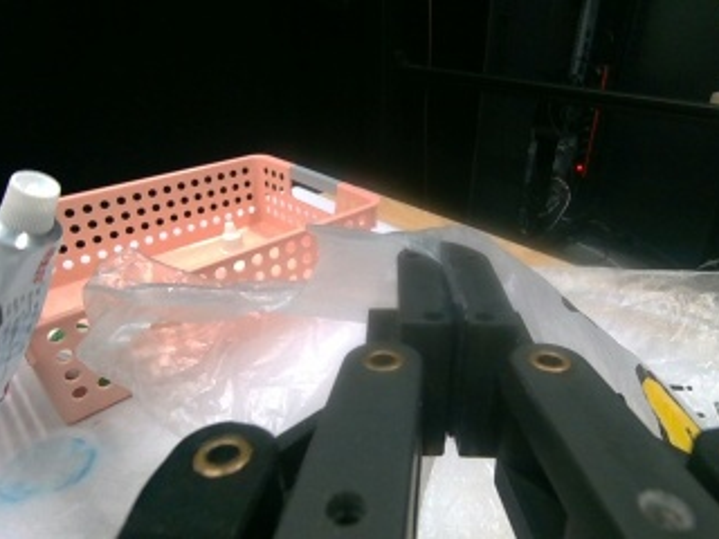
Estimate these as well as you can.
The camera is separated from the spot at pixel (25, 425) by 13 inches.
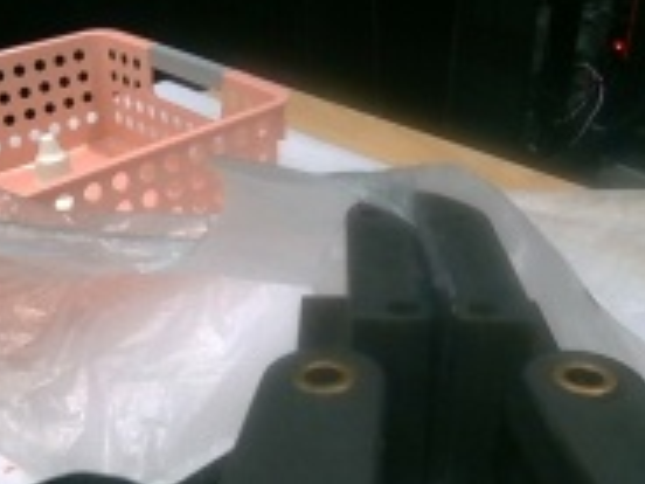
The camera is separated from the spot at pixel (506, 131) by 74 inches.
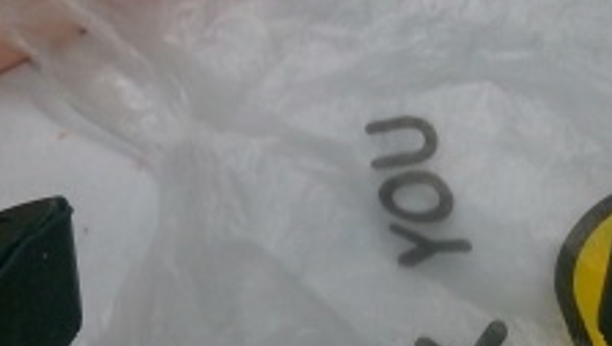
The camera is separated from the spot at pixel (64, 333) by 3 inches.
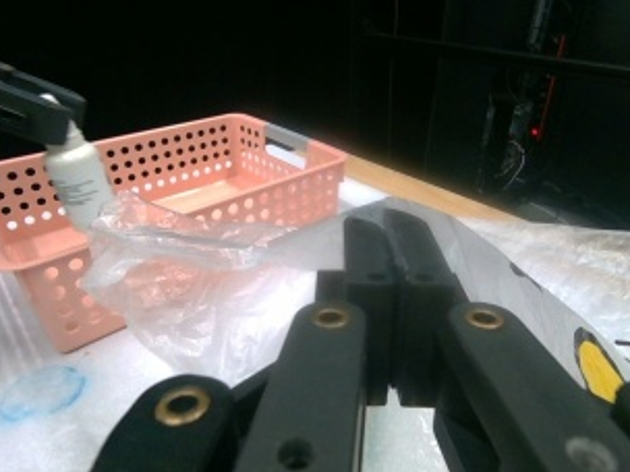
The camera is separated from the spot at pixel (517, 104) by 71 inches.
